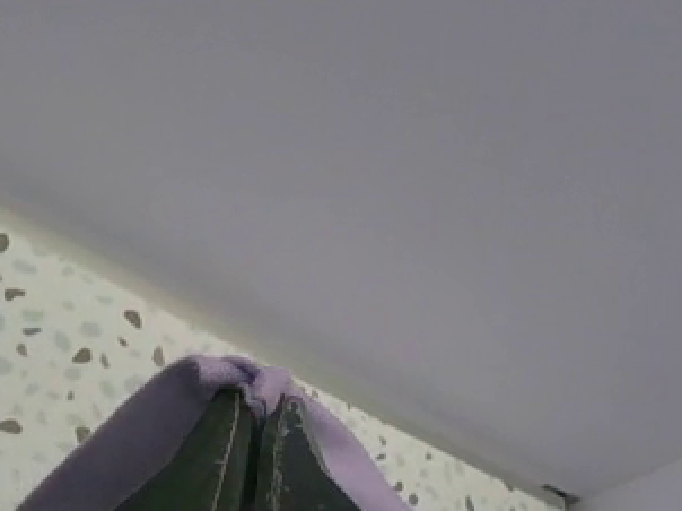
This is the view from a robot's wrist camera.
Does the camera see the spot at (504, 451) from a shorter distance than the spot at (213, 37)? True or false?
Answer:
false
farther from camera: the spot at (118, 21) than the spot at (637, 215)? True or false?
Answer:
false
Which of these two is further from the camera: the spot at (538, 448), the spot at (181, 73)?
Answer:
the spot at (538, 448)
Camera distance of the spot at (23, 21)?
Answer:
~61cm
